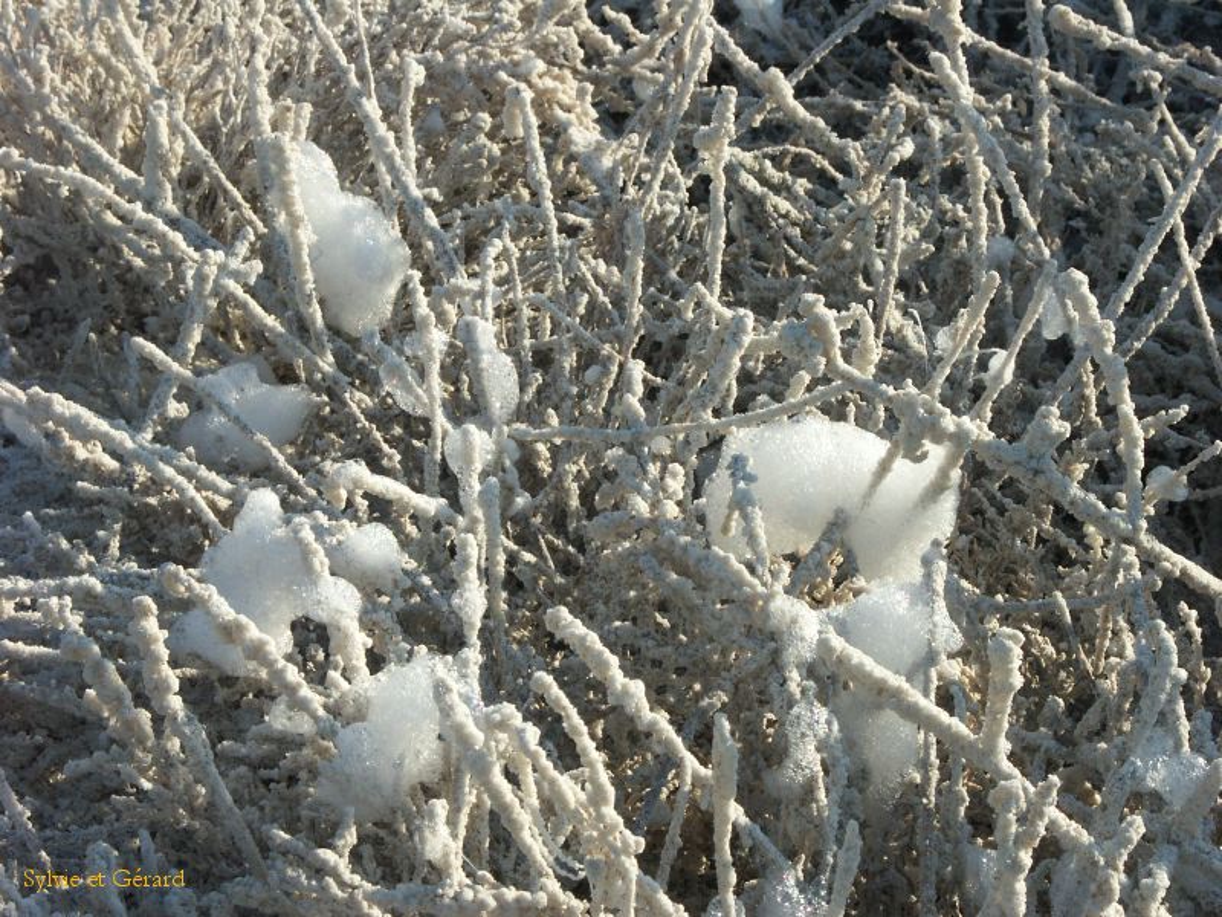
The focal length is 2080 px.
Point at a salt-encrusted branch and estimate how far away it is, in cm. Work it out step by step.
Pixel: (187, 725)
Endpoints: (132, 602), (257, 874)
Span in the image = sqrt((257 - 132)^2 + (874 - 602)^2) = 299 px
True span: about 8.8 cm
Depth = focal length * true span / span in the image = 2080 * 8.8 / 299 = 61.2 cm
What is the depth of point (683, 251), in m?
0.91
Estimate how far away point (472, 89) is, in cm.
94.4
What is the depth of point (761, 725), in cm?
67.3
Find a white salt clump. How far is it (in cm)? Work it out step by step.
Pixel: (834, 485)
Endpoints: (715, 473), (953, 521)
Span in the image = sqrt((953 - 715)^2 + (521 - 473)^2) = 243 px
True span: about 8.1 cm
Depth = focal length * true span / span in the image = 2080 * 8.1 / 243 = 69.3 cm
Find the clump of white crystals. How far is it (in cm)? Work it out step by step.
Pixel: (349, 248)
Endpoints: (307, 141), (378, 327)
Span in the image = sqrt((378 - 307)^2 + (327 - 141)^2) = 199 px
True span: about 7.9 cm
Depth = focal length * true span / span in the image = 2080 * 7.9 / 199 = 82.6 cm
